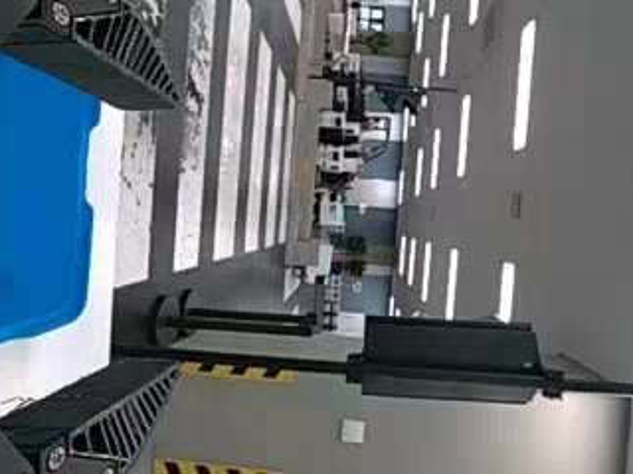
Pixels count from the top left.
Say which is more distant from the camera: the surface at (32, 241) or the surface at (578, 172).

The surface at (578, 172) is the more distant one.

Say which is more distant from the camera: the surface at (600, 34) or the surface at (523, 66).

The surface at (523, 66) is the more distant one.

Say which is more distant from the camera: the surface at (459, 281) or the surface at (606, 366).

The surface at (459, 281) is the more distant one.

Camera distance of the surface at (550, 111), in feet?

11.9 ft, roughly.

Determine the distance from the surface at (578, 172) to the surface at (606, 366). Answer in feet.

I'd say 4.6 ft.

